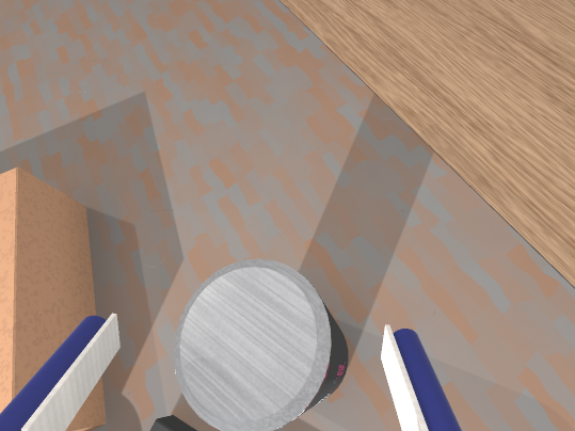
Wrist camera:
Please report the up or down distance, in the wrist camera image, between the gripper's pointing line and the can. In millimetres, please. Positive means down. 11
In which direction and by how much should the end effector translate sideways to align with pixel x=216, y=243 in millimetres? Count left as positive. 50
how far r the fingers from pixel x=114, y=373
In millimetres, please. 202
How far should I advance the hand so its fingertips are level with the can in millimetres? 8
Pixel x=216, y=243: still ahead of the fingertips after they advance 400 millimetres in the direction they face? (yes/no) no
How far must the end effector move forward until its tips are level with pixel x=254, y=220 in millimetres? 176
